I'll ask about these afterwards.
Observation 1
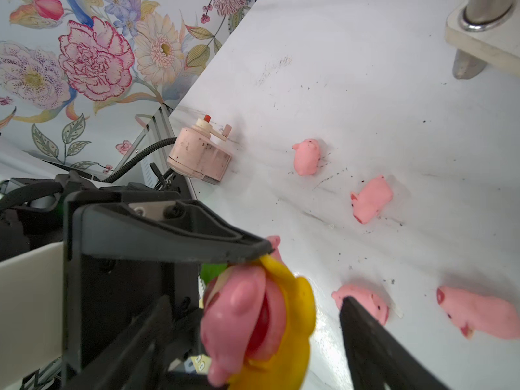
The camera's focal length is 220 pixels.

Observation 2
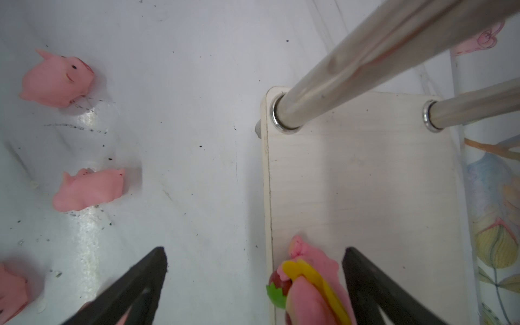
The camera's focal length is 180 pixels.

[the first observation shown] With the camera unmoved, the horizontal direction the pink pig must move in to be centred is left.
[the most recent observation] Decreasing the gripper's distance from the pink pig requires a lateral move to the left.
